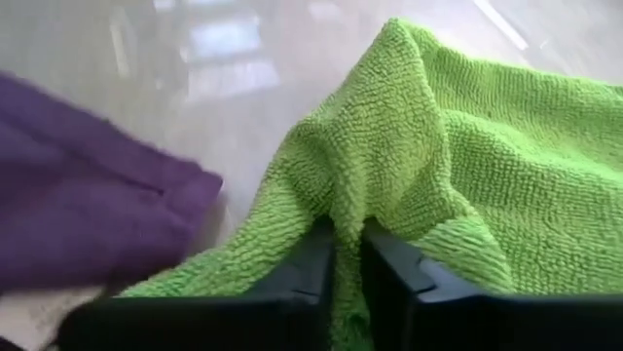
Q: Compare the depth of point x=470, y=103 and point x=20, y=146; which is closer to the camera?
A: Point x=20, y=146
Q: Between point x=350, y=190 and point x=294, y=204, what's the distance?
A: 1.7 cm
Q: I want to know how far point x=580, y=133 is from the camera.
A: 13.7 cm
